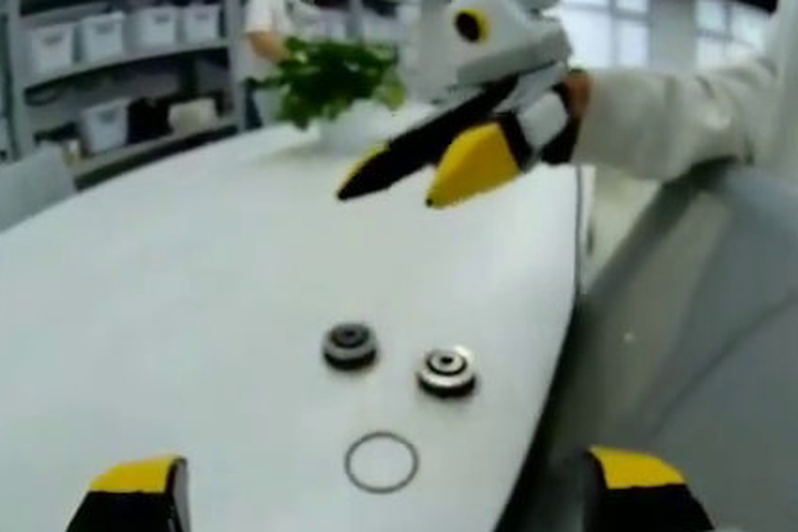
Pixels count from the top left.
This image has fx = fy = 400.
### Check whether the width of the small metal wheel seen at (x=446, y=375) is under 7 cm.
Yes.

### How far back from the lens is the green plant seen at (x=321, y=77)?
83.6 cm.

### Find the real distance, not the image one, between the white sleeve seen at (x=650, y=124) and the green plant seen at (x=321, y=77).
77.6 cm.

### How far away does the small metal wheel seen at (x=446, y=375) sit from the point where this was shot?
26.5 cm.

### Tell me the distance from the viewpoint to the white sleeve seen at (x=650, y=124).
22.5 cm.

